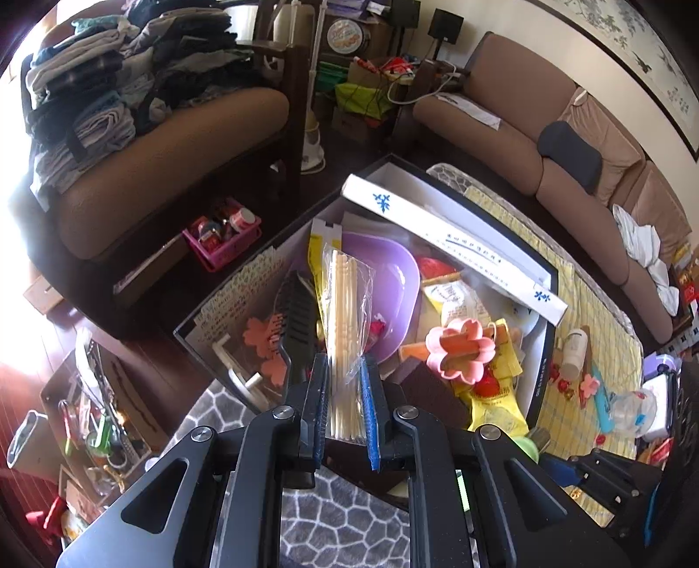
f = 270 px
When you look at this photo, can you tell me which of the two, point (448,411) or point (463,305), is positioned farther away from the camera that took it?
[A] point (463,305)
[B] point (448,411)
A
is point (246,349) further away than 200 mm from cam
[A] Yes
[B] No
A
What's the straight distance from point (463,305) over to point (201,275)?
[A] 1662 mm
[B] 802 mm
[C] 187 mm
[D] 387 mm
B
How far apart are point (196,226) and point (448,411) in real space, point to point?
[A] 812 mm
[B] 1283 mm
A
In terms of distance from the camera, does point (201,275) exceed point (348,197)?
[A] Yes
[B] No
A
Work out how far point (246,349) is from point (348,197).
[A] 30 mm
[B] 54 mm
[C] 181 mm
[D] 99 mm
C
